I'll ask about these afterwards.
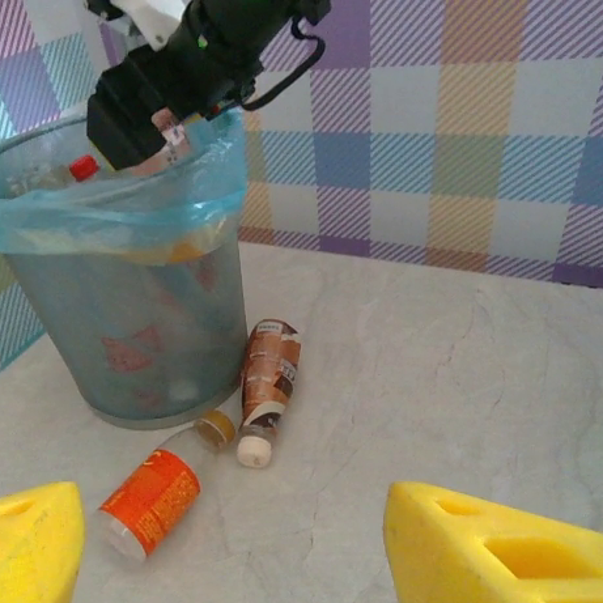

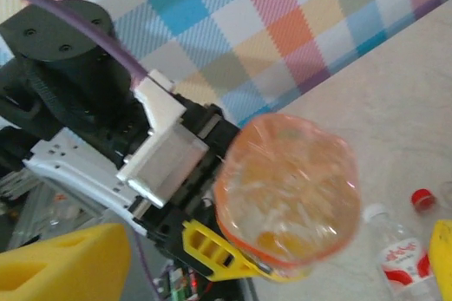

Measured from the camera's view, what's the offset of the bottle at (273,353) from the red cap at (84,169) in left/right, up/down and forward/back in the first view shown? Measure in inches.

right by 8.2 / down by 8.0 / back by 1.1

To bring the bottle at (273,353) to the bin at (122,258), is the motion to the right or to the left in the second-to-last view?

left

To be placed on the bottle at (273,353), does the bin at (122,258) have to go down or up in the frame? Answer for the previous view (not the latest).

down

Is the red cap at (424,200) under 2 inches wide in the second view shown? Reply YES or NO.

YES

